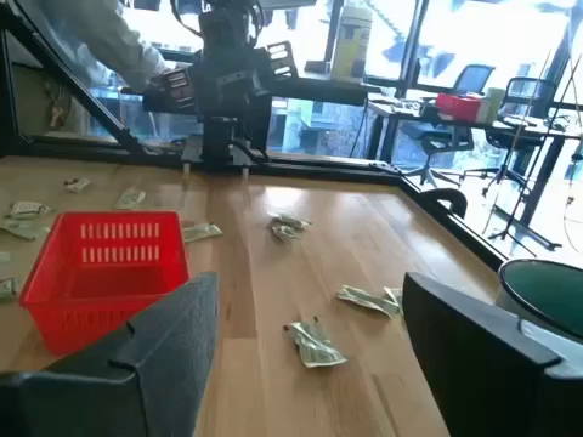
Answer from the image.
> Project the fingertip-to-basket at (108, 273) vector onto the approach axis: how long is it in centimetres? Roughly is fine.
25 cm.
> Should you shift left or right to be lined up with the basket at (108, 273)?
Left.
